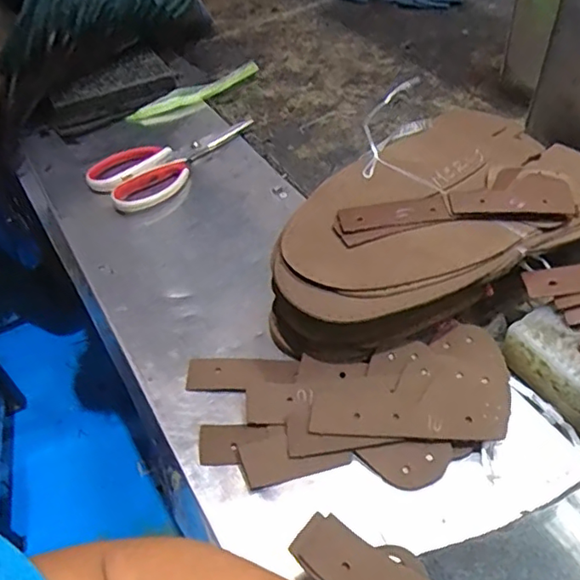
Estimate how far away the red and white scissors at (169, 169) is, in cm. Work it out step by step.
Edge pixels: (89, 168), (247, 128)
Physical span across the line of sight ~ 19.7 cm
Span in the image = sqrt((247 - 89)**2 + (168 - 128)**2) = 163 px
Focal length ~ 570 px
Depth = focal length * physical span / span in the image = 570 * 19.7 / 163 = 68.9 cm
